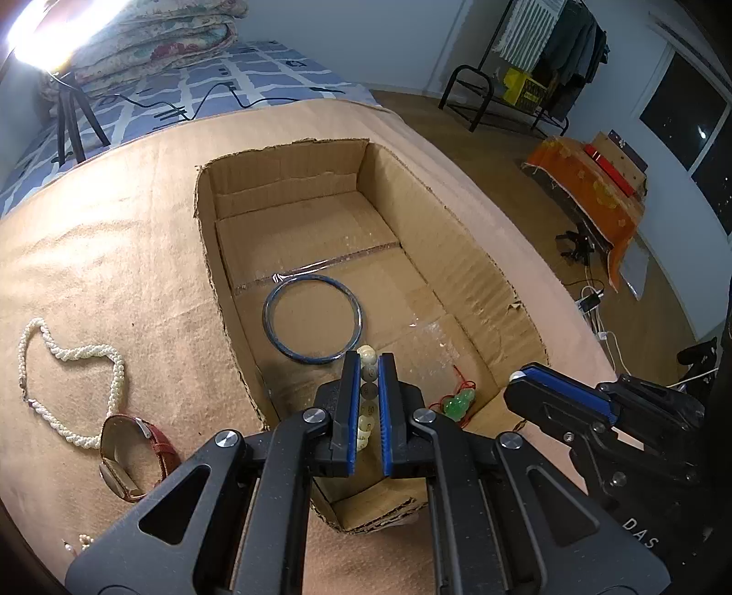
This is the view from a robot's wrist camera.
Report the depth value at the spot at pixel 501,336. (Unit: centimetres) Format: JSON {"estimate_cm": 19.4}
More than 20 cm between the camera and the spot at pixel 465,203? Format: JSON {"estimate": true}
Tell me whether the spot at pixel 296,448 is closer to the camera than the spot at pixel 152,246. Format: JSON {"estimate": true}
Which object has the greater depth, the open cardboard box at pixel 457,256 or the spot at pixel 197,187? Format: JSON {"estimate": "open cardboard box at pixel 457,256"}
Need depth of the spot at pixel 535,305 from the camera. (Unit: centimetres) Format: JSON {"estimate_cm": 27.8}
